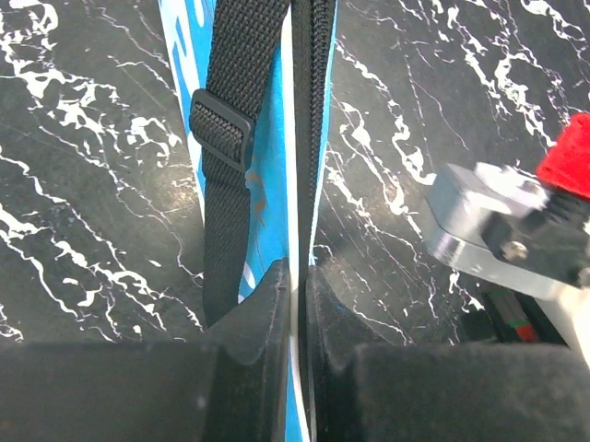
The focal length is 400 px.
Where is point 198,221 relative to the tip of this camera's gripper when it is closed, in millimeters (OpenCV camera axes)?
(-86, -19, 206)

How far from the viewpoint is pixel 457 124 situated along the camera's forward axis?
403mm

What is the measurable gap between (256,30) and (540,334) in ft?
0.435

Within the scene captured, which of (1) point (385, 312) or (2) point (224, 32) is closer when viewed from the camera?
(2) point (224, 32)

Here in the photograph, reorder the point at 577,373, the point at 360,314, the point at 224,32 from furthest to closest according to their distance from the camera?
the point at 360,314, the point at 224,32, the point at 577,373

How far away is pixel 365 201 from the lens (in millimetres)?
387

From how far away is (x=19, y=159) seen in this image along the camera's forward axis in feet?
1.064

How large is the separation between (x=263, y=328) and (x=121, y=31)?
339mm

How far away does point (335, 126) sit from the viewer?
37.8 cm

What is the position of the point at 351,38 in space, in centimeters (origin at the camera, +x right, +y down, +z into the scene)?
(5.4, -17.3, 37.7)

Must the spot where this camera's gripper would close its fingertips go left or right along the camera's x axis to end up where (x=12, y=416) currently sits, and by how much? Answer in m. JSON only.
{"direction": "left", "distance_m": 0.022}

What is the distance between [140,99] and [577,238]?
334 mm

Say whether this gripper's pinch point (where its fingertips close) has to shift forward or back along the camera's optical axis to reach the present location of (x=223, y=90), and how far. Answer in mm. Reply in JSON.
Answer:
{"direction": "back", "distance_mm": 27}

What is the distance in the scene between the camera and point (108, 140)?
0.337 meters

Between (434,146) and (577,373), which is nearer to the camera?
(577,373)

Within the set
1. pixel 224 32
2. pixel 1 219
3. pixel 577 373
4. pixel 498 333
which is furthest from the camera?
pixel 1 219

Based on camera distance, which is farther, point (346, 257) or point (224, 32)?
point (346, 257)

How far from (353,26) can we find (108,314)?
1.124 ft

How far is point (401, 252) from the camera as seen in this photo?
39.7 cm

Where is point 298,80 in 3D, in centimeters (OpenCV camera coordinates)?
(0.1, -3.9, 11.0)

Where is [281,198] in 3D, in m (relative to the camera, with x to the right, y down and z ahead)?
(-0.004, -0.007, 0.128)

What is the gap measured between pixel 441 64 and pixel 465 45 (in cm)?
3.5

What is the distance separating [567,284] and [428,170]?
310 mm

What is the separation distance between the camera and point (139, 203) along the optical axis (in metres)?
0.345

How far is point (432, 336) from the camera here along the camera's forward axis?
16.07 inches

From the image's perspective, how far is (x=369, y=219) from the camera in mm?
388

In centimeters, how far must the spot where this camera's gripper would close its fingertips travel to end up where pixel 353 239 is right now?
24.3
